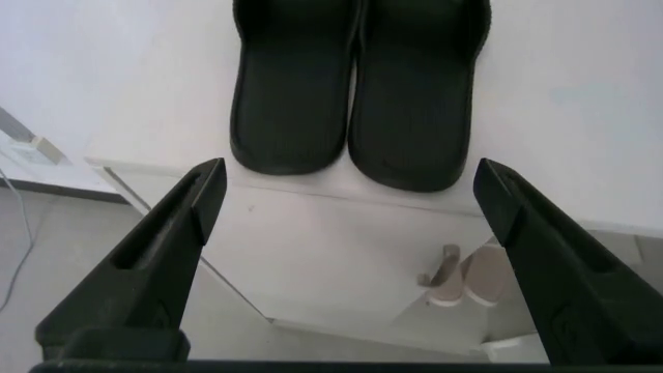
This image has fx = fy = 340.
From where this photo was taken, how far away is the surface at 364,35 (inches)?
12.6 in.

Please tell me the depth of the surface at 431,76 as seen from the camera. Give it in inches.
12.0 in.

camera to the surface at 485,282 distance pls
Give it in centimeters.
62.6 cm.

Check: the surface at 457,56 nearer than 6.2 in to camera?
Nope.

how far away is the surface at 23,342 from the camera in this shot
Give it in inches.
36.8 in.

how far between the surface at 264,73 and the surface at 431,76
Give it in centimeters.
15.3 cm.

